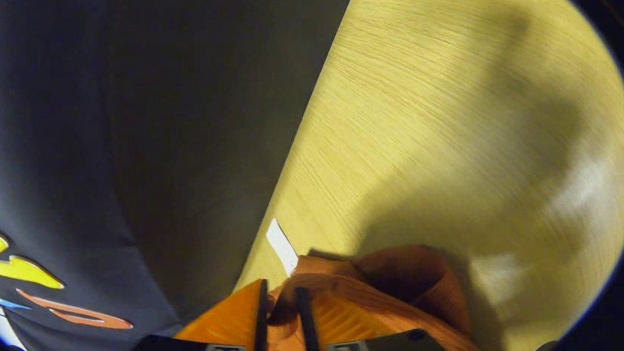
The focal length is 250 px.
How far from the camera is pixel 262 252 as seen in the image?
0.403 meters

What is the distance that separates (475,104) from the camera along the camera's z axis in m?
0.128

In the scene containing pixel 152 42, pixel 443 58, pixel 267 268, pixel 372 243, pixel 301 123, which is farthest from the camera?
pixel 267 268

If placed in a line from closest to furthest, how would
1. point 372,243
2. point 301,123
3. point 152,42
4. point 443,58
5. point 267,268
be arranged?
point 152,42 → point 443,58 → point 372,243 → point 301,123 → point 267,268

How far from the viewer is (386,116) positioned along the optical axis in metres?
0.192

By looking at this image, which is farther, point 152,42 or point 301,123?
point 301,123

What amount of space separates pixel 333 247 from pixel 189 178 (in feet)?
0.566

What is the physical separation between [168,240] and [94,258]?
0.107m

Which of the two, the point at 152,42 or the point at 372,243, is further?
the point at 372,243

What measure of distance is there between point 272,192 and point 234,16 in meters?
0.271

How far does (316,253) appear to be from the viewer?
275 millimetres

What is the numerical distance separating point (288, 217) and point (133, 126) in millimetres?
233

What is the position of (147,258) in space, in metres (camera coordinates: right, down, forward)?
(-0.211, 0.126, 0.246)

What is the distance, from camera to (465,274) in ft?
0.435

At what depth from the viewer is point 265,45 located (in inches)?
7.19

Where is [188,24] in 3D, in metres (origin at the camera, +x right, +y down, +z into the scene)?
(-0.084, -0.126, 0.126)

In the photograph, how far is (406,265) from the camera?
158 mm

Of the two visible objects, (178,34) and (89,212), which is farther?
(89,212)

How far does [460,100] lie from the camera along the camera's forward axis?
0.137 m

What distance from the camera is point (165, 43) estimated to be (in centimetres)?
12.5

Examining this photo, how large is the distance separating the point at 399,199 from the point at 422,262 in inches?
2.41

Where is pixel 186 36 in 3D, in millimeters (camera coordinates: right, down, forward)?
(-87, -117, 132)

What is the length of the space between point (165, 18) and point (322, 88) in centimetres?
18.4
